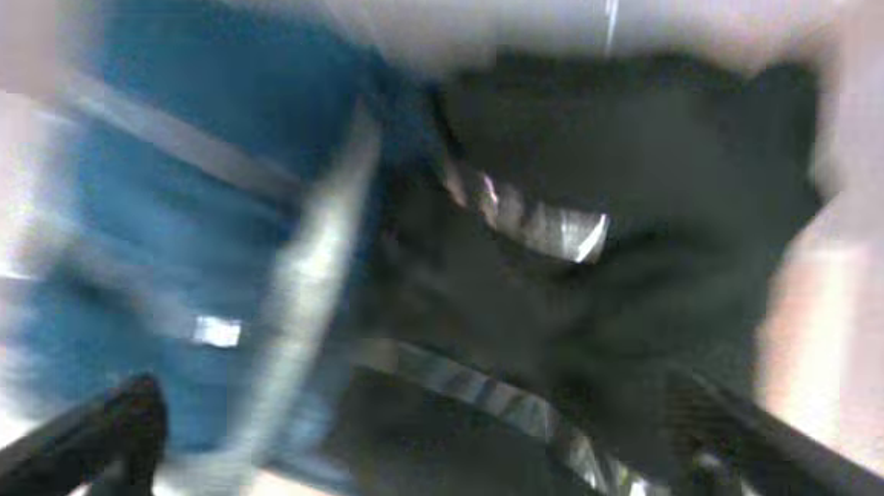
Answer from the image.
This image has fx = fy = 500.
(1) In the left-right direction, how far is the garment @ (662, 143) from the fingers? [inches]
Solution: right 4 inches
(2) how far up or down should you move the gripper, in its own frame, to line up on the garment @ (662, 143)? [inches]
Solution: up 1 inch
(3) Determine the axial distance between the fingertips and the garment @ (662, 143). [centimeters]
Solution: 10 centimeters
